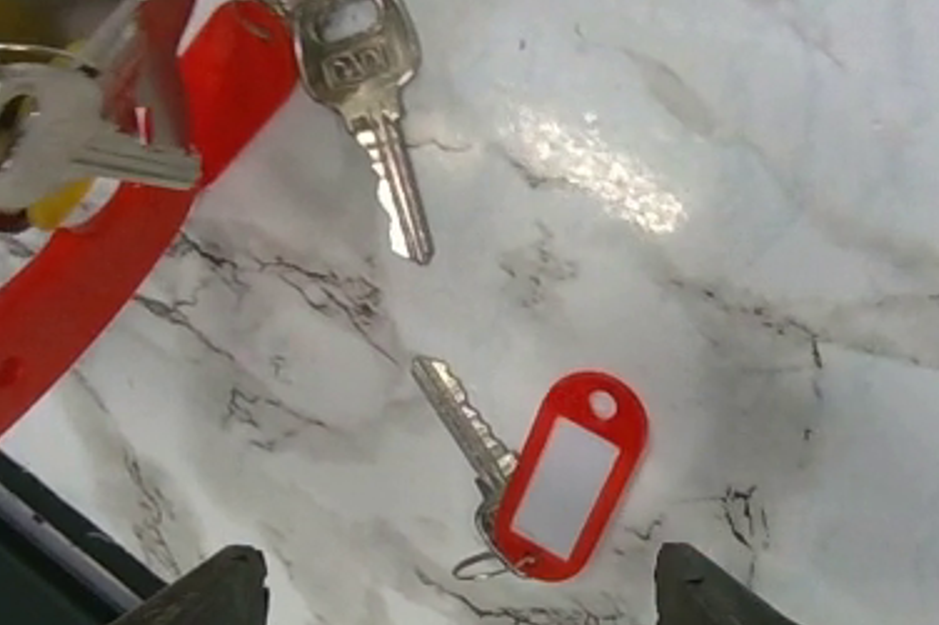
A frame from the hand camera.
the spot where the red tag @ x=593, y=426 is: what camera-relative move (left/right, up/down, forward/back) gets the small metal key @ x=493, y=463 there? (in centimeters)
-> 2.0 centimetres to the right, 0.8 centimetres up, 1.4 centimetres back
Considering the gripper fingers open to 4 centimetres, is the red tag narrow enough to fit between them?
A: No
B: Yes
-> B
